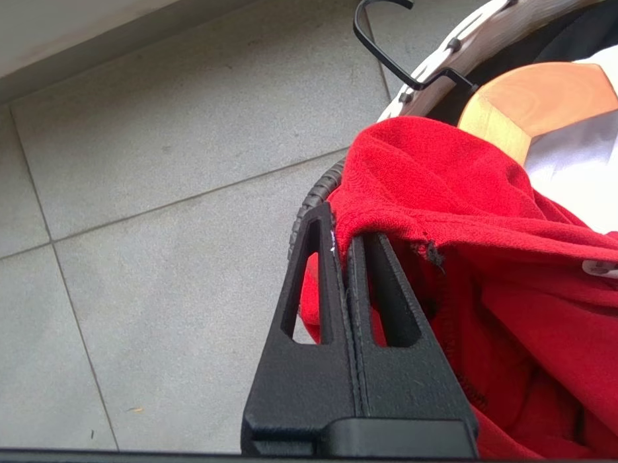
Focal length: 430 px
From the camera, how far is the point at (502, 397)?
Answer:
19 cm
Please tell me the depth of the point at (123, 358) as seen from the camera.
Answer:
72 cm
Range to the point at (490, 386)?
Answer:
19 cm
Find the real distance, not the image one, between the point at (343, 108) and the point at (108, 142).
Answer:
38 cm
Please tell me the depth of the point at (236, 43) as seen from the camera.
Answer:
63 cm
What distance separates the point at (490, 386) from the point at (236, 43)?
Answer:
59 cm
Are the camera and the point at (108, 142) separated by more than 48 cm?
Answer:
Yes
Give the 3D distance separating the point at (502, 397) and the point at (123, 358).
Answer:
69 cm
